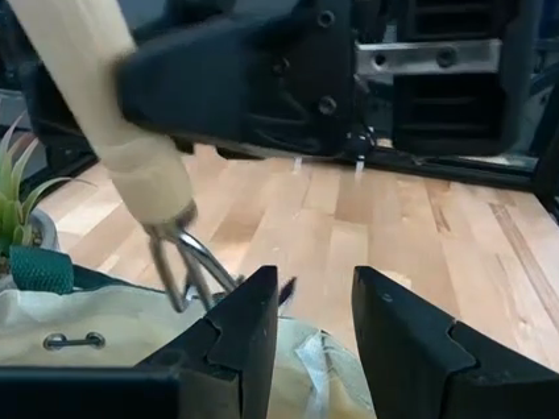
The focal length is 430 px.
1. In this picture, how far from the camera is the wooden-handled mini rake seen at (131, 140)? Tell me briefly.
97 millimetres.
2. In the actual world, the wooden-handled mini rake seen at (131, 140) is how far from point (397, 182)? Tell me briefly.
They're about 678 millimetres apart.
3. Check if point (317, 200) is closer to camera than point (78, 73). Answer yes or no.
no
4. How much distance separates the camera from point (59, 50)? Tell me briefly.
About 87 millimetres from the camera.
